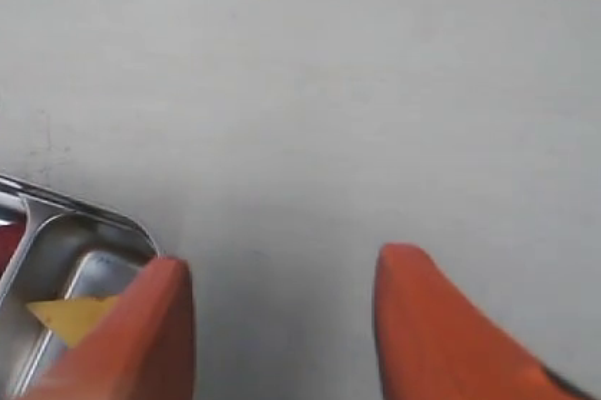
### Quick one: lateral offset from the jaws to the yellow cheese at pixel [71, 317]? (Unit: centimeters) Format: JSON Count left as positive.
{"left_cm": 12.1}

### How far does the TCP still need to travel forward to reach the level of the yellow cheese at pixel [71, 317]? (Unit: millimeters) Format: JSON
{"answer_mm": 246}

